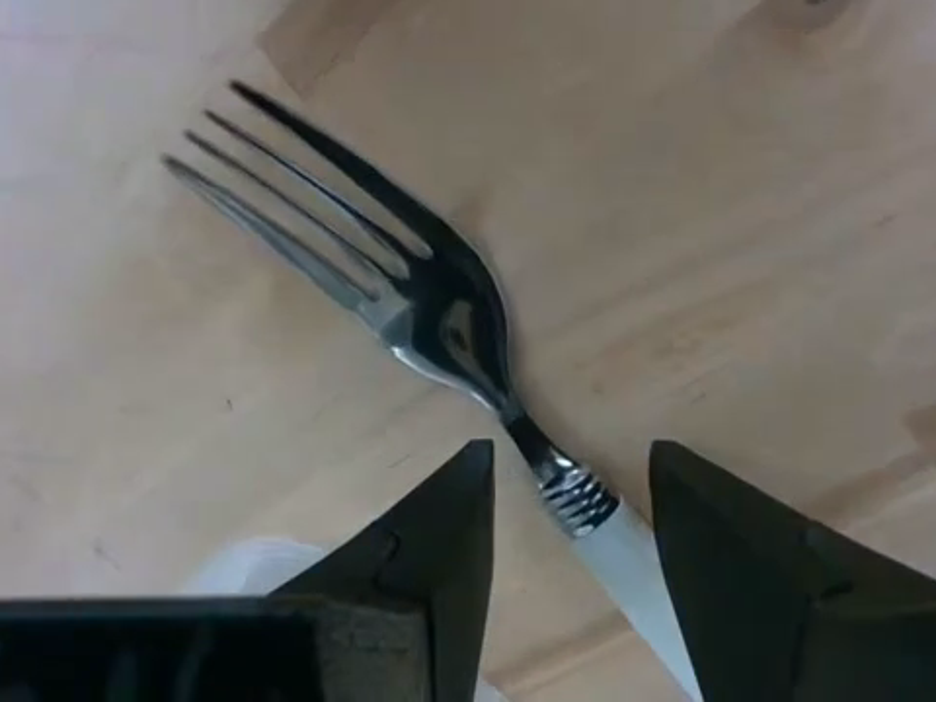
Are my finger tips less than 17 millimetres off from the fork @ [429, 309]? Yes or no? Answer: No
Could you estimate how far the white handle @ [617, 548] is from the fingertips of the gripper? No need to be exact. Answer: 2 centimetres
